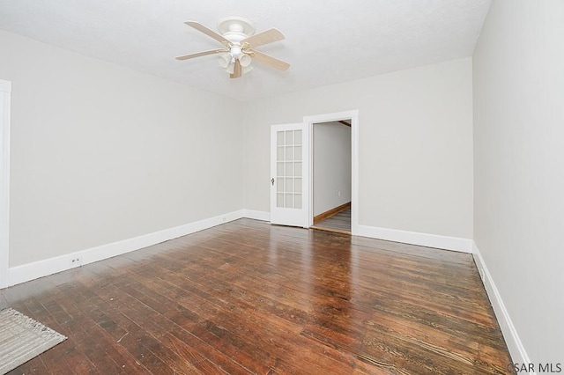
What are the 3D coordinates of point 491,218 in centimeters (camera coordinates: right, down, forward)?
(204, 30, 243)

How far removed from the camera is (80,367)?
5.29 ft

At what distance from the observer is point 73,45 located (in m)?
3.02

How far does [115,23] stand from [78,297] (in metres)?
2.82

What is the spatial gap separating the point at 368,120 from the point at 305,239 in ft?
7.74

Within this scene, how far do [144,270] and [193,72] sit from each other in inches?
118

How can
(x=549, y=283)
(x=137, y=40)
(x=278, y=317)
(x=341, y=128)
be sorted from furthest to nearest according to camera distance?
(x=341, y=128) > (x=137, y=40) > (x=278, y=317) > (x=549, y=283)

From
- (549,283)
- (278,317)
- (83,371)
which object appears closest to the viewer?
(549,283)

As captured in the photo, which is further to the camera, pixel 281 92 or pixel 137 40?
pixel 281 92

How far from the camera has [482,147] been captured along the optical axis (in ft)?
9.39

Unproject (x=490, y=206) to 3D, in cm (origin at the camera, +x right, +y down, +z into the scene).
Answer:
(206, 19, 246)

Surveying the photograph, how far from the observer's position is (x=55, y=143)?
120 inches

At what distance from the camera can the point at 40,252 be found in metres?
2.95

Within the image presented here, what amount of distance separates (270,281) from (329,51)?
2960 millimetres

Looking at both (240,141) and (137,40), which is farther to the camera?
(240,141)

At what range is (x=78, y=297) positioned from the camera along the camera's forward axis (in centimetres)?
250

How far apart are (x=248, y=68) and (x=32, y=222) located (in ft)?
10.1

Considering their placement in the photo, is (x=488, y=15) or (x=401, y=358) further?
(x=488, y=15)

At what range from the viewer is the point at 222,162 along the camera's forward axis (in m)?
5.46

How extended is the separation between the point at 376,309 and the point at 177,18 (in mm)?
3383

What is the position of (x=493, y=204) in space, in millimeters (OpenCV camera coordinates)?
(1986, 162, 2350)

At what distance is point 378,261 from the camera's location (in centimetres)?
334

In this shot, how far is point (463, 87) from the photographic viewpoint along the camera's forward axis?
354 centimetres
